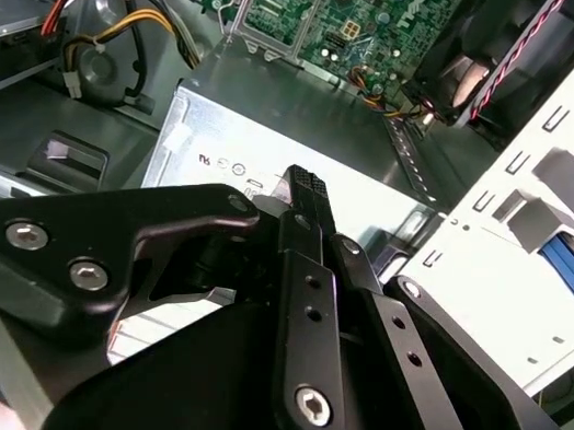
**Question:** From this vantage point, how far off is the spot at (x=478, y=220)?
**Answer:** 20.6 cm

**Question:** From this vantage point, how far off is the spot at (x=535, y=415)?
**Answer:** 8.9 cm

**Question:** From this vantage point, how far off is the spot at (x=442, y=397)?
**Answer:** 7.7 cm

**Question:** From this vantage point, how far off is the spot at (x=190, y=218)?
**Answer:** 9.9 cm

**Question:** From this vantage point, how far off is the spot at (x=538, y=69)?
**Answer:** 18.1 cm

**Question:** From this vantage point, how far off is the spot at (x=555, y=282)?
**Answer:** 44.4 cm

